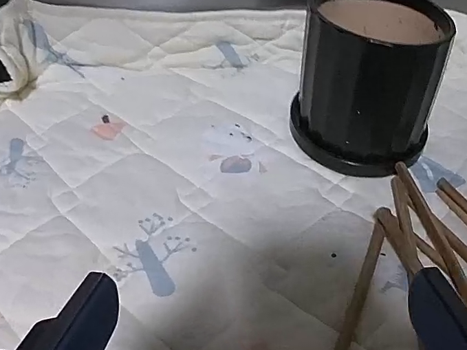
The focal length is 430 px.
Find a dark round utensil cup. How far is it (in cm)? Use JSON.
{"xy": [377, 47], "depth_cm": 23.6}
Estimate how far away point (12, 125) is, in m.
0.336
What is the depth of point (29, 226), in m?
0.263
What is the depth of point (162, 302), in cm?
23.1
